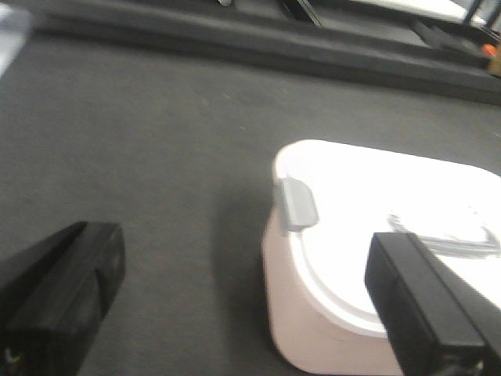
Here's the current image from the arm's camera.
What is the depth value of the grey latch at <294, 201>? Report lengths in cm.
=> 35.7 cm
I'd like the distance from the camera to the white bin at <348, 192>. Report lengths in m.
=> 0.397 m
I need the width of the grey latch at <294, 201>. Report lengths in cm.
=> 3.6 cm
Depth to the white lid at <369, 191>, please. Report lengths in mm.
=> 404 mm
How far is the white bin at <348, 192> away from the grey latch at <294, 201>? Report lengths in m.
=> 0.073 m
